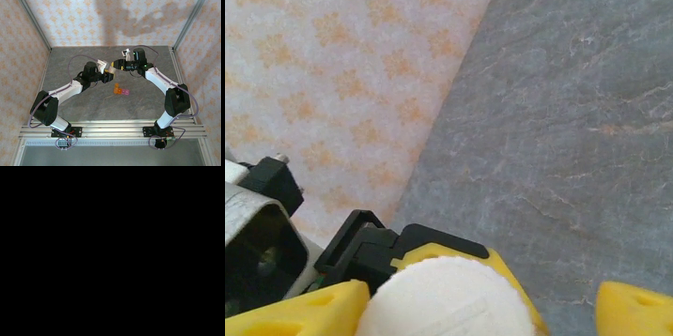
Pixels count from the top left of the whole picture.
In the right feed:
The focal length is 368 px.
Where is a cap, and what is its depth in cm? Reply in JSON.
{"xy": [444, 323], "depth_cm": 8.3}
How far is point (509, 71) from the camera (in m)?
0.541
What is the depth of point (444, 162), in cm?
60.8
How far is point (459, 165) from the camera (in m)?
0.566
